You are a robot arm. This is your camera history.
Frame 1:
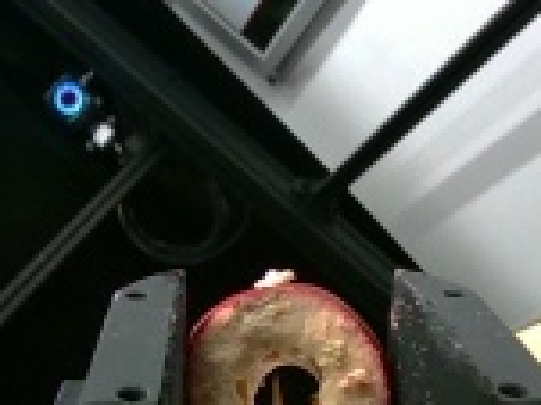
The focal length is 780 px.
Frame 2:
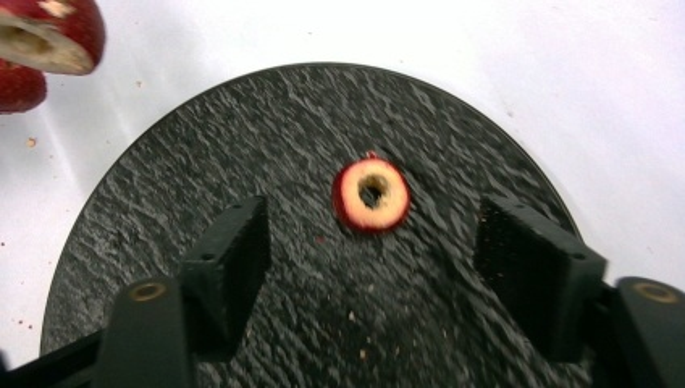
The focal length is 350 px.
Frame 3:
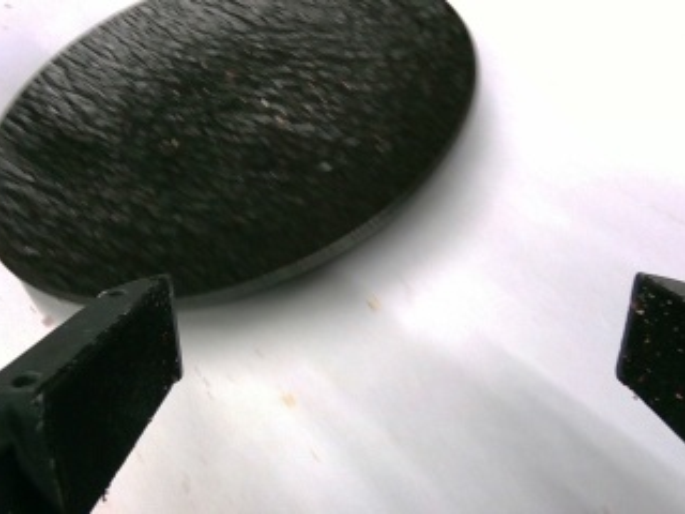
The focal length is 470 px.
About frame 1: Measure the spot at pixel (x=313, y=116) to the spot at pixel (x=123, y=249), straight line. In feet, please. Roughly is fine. ~2 feet
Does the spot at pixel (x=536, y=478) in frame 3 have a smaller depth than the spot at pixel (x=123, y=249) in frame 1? yes
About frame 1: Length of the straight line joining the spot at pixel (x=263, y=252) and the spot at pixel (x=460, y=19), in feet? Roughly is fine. ~2 feet
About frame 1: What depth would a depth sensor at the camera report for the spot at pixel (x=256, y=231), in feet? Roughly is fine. ~5 feet
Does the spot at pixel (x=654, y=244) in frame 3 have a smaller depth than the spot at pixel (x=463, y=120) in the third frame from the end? yes
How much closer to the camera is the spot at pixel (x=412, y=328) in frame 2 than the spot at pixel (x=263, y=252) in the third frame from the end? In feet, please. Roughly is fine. 5 feet
